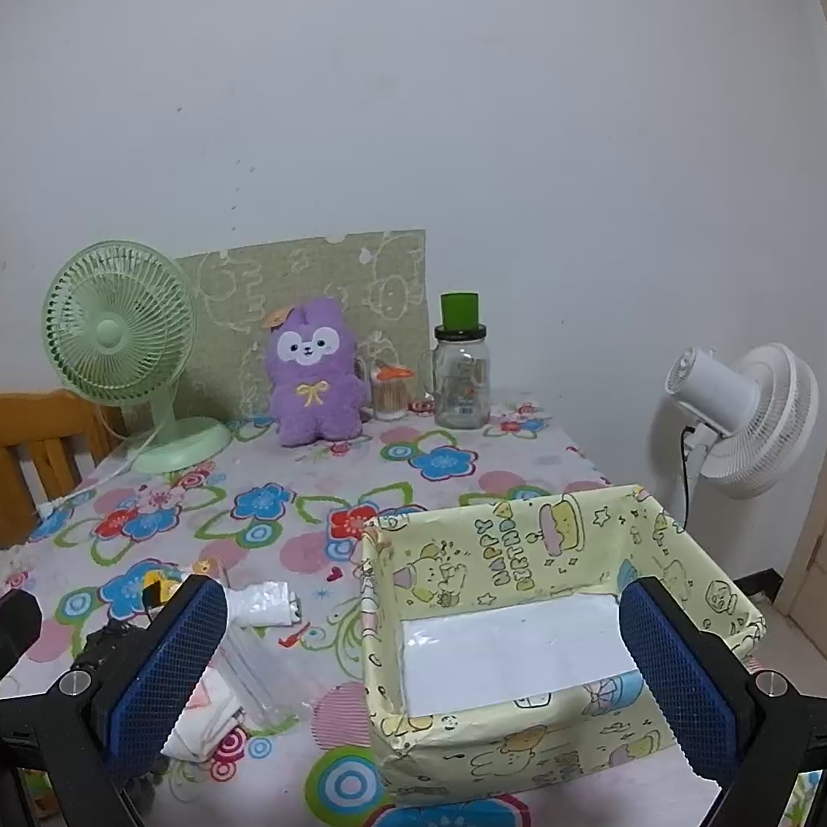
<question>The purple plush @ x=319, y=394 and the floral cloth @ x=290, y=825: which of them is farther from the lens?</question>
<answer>purple plush</answer>
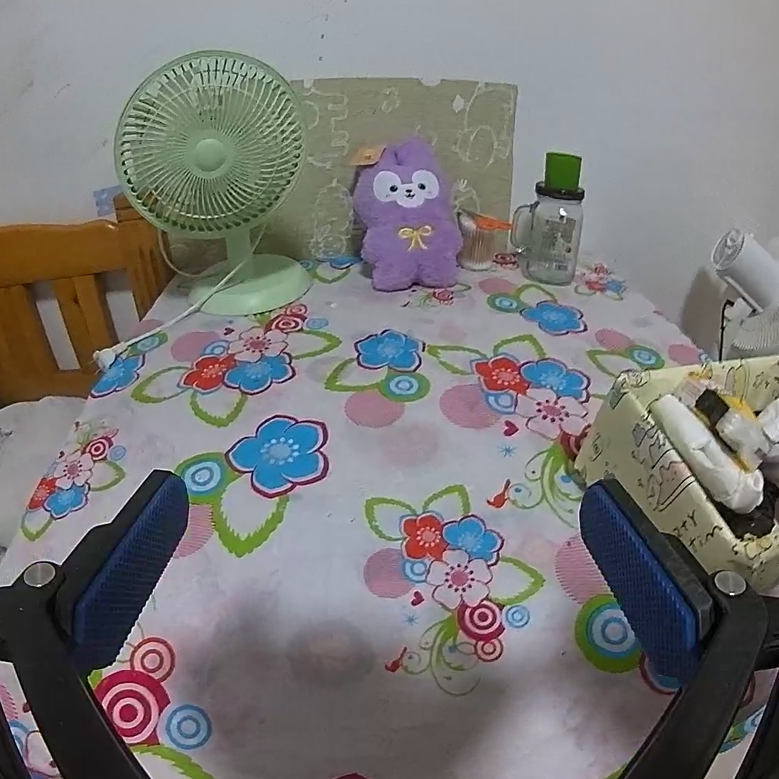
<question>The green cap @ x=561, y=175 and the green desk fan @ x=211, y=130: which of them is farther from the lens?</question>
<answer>green cap</answer>
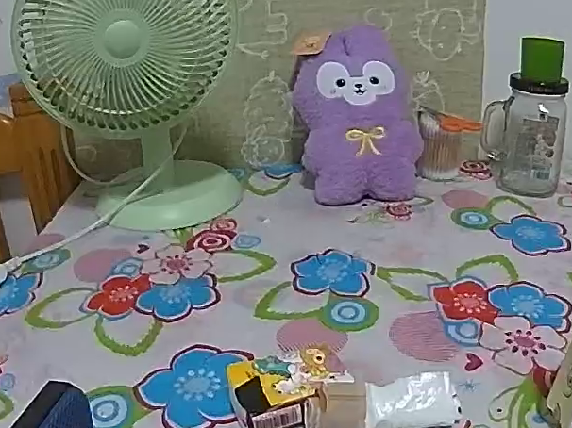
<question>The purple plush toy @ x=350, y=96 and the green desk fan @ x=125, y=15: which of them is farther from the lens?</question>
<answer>purple plush toy</answer>
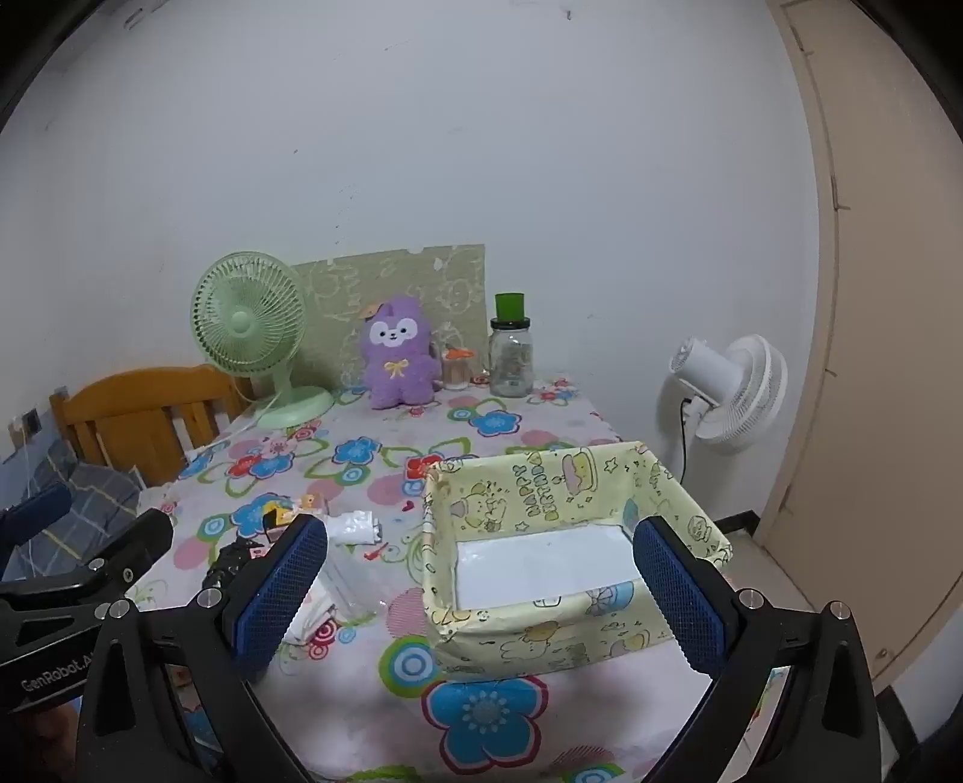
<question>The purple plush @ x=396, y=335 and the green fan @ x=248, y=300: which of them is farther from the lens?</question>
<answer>purple plush</answer>
